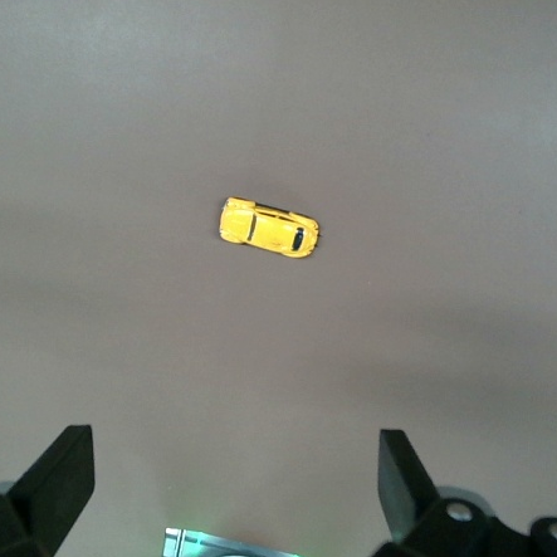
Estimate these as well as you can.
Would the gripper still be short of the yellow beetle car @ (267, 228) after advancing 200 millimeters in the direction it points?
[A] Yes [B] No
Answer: [A]
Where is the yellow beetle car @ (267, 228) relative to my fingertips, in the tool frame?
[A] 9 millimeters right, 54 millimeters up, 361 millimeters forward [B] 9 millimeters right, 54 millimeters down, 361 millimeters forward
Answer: [A]
